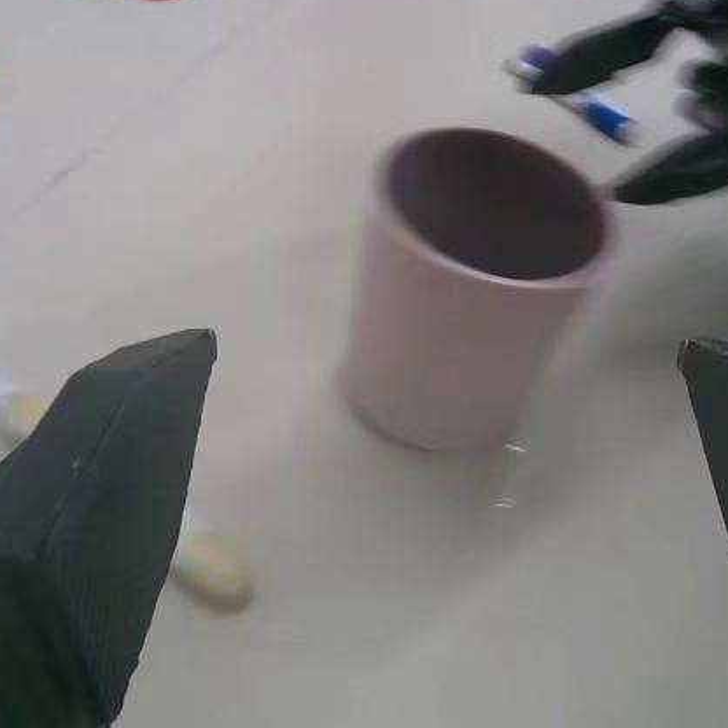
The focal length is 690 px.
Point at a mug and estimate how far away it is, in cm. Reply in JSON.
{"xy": [475, 286], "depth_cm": 18.9}
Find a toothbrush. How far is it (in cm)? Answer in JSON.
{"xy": [20, 417], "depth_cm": 23.3}
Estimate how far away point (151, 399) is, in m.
0.077
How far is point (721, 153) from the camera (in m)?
0.252
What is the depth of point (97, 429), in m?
0.067
